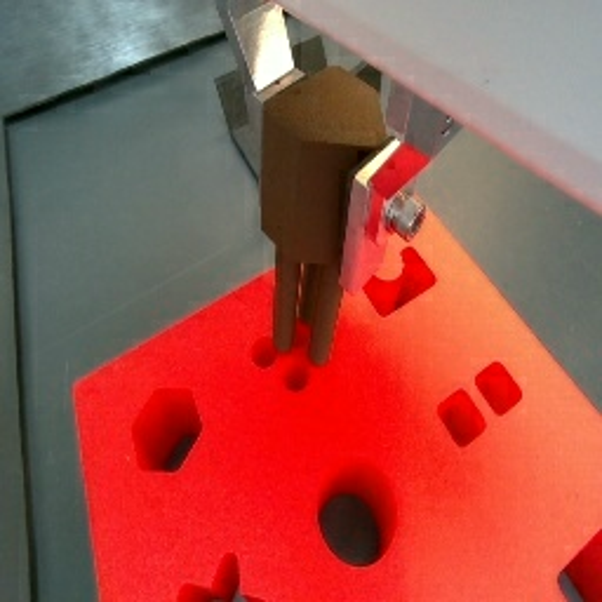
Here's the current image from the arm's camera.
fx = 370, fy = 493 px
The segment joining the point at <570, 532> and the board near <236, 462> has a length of 15cm.
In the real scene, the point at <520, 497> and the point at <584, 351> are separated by 14cm, point to point.
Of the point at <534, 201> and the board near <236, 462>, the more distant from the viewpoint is the point at <534, 201>.
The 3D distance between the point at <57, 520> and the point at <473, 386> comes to 24cm.
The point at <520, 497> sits 16cm from the camera.
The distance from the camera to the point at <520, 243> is 29cm.
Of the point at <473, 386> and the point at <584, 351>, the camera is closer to the point at <473, 386>.
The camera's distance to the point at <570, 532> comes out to 16cm.
